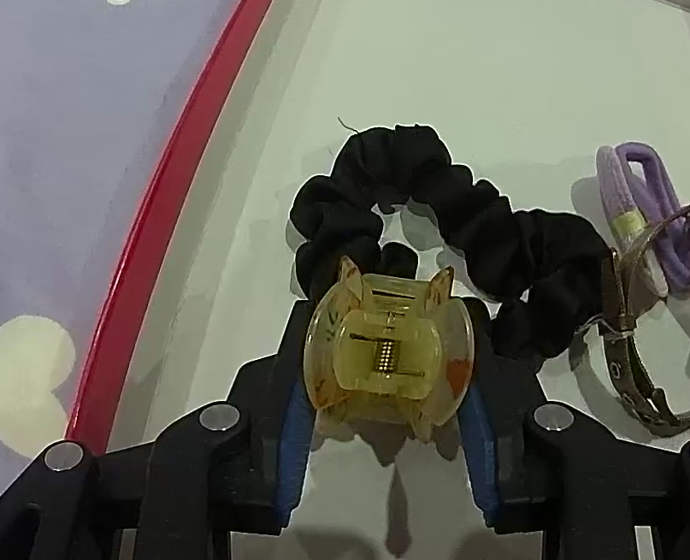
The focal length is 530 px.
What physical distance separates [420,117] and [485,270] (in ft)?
0.192

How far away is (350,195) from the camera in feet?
0.451

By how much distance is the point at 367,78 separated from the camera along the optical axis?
0.547 ft

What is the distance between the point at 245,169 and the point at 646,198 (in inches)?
4.72

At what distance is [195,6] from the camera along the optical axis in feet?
0.539

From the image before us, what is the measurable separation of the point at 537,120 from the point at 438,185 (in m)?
0.056

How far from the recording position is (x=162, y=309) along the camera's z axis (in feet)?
0.428

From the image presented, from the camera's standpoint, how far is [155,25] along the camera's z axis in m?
0.160

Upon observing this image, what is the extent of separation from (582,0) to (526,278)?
142mm

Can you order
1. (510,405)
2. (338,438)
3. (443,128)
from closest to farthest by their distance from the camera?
(510,405)
(338,438)
(443,128)

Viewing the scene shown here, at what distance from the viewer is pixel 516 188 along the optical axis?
0.154m

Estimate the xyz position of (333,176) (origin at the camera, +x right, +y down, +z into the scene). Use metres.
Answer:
(-0.003, -0.028, 0.142)

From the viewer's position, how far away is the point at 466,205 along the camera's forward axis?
13.5 cm

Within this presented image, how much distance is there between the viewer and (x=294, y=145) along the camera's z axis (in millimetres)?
156

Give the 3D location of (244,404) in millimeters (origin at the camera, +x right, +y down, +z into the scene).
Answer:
(-17, 22, 88)

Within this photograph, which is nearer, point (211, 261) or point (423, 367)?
point (423, 367)

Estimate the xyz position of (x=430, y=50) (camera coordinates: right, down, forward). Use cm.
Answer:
(3.0, -8.1, 17.3)

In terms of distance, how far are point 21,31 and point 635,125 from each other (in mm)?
231

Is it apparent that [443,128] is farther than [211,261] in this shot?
Yes

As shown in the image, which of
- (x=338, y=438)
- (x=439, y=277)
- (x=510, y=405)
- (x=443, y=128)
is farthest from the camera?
(x=443, y=128)

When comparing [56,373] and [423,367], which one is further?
[56,373]

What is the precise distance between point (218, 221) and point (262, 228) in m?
0.012

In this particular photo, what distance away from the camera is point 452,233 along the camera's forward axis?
137 mm
